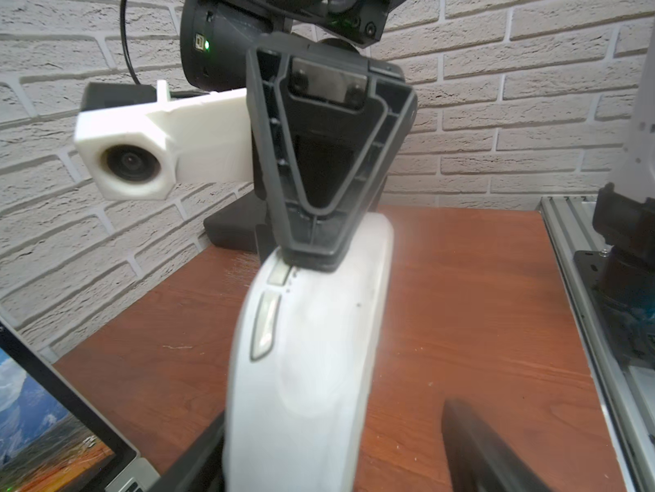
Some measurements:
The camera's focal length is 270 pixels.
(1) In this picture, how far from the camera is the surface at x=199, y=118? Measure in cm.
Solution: Approximately 14.2 cm.
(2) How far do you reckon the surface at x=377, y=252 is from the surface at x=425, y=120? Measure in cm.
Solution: ~60.8 cm
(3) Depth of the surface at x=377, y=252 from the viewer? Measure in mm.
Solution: Around 88 mm.
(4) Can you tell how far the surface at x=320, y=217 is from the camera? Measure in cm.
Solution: Estimated at 9.0 cm.
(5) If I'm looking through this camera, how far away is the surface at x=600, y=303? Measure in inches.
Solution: Somewhere near 13.2 in.
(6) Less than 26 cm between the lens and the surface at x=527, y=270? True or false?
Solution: false
